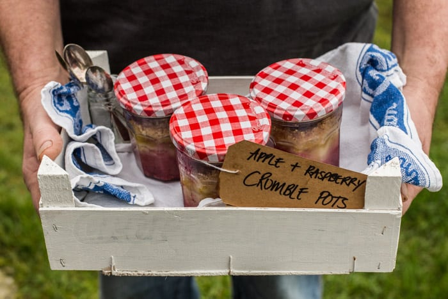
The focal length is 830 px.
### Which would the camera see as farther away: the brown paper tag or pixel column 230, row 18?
pixel column 230, row 18

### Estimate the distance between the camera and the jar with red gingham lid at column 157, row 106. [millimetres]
692

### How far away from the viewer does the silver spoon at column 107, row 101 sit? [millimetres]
752

